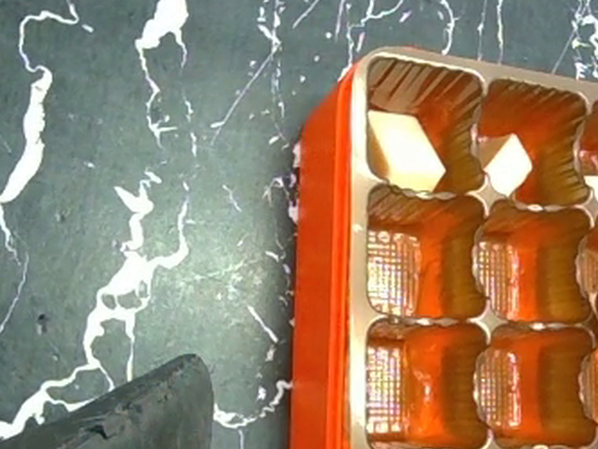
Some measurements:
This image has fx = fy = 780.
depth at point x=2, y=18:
0.292 m
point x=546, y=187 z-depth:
0.289 m
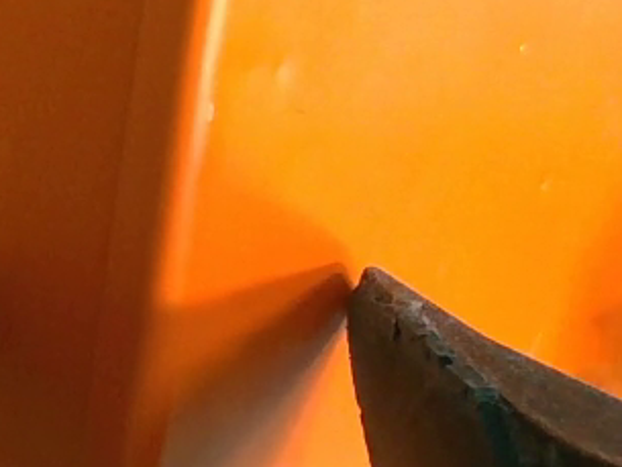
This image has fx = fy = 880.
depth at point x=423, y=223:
0.163 m
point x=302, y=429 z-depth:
0.149 m
